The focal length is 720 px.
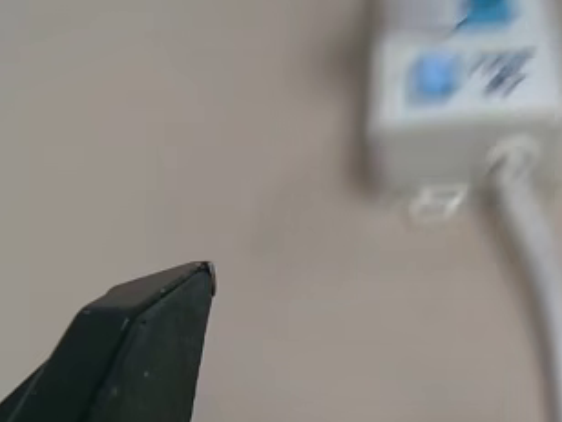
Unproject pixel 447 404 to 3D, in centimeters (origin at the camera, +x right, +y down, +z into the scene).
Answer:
(4.1, 4.7, 17.1)

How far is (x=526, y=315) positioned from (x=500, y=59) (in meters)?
0.079

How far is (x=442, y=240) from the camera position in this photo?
0.207m

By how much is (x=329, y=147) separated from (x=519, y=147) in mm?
63

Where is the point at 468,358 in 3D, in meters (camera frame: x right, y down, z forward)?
(0.048, 0.038, 0.179)

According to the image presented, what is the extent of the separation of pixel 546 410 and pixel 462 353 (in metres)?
0.025

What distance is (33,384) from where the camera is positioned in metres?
0.069

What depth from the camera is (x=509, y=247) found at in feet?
0.656

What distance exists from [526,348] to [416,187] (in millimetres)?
65

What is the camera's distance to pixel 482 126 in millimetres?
207

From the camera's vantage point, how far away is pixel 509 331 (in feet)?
0.594

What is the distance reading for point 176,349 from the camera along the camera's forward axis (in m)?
0.088

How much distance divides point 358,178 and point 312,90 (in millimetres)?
47

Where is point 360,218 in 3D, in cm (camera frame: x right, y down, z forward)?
(2.4, 0.2, 21.9)

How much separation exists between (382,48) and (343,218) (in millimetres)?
57

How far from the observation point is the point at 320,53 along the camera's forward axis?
0.274 metres

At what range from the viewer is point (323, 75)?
0.266m

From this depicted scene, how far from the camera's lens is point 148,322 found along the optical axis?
0.079m
